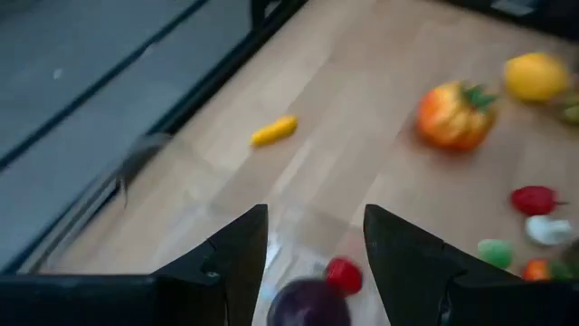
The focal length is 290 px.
Sideways bump of the round yellow toy lemon with the gripper: trailing edge is left or right, camera view?
A: left
B: right
Answer:
A
Would shifting the gripper to the right, as the camera sees it, shrink its sideways misalignment with the round yellow toy lemon?
A: yes
B: no
Answer:
A
